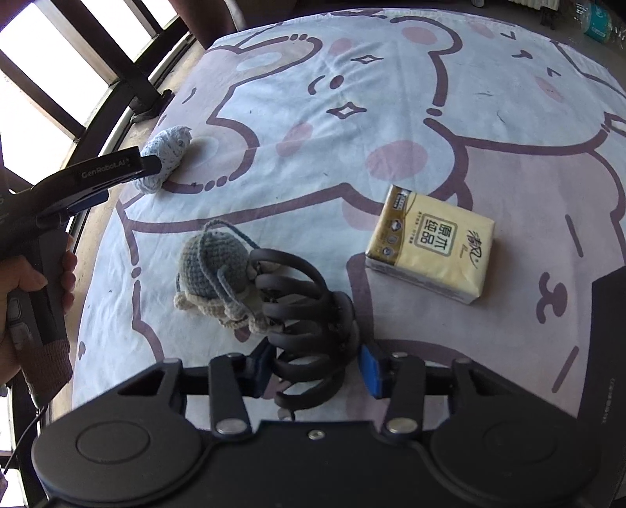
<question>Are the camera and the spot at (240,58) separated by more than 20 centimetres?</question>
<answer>Yep</answer>
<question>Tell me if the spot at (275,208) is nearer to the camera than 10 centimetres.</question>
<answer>Nope</answer>
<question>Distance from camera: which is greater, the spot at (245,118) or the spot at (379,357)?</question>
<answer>The spot at (245,118)</answer>
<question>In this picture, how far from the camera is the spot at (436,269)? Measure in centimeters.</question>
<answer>About 15.9 centimetres</answer>
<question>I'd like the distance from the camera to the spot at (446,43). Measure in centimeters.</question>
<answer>About 25.4 centimetres</answer>
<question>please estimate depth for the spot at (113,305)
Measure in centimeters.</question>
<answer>About 25.3 centimetres</answer>
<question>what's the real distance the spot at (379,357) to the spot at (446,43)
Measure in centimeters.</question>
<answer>About 37.6 centimetres</answer>
